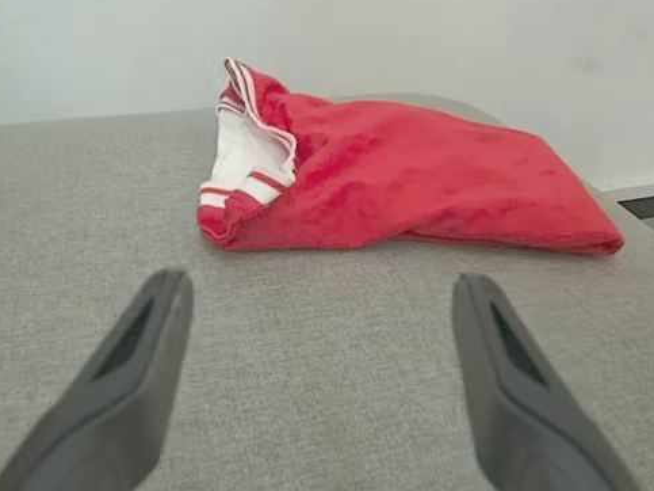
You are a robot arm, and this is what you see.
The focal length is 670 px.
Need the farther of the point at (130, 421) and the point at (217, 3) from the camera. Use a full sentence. Between the point at (130, 421) and the point at (217, 3), the object deeper in the scene is the point at (217, 3).
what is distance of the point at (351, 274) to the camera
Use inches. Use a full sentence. The estimated depth of the point at (351, 274) from the camera is 12.3 inches.
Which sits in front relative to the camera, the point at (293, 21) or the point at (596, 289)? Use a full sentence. Between the point at (293, 21) and the point at (596, 289), the one closer to the camera is the point at (596, 289).
